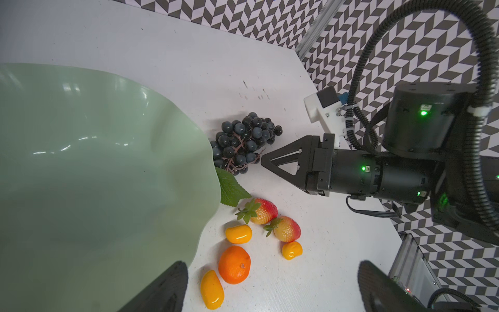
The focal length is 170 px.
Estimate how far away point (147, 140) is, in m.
0.221
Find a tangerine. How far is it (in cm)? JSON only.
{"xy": [234, 264], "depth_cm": 21.3}
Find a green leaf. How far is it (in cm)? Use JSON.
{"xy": [232, 189], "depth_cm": 25.4}
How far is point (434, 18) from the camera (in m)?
0.414
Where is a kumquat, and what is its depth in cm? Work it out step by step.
Location: (212, 288)
Opposite edges: (201, 294), (221, 286)
Size in pixels = √((221 - 201)² + (294 - 286)²) = 22 px
True size ≈ 2.4 cm
Depth = focal length · true size / size in pixels = 170 · 2.4 / 22 = 18.5 cm
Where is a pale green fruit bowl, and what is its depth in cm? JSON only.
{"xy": [94, 175], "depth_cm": 18.8}
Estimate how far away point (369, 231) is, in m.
0.437
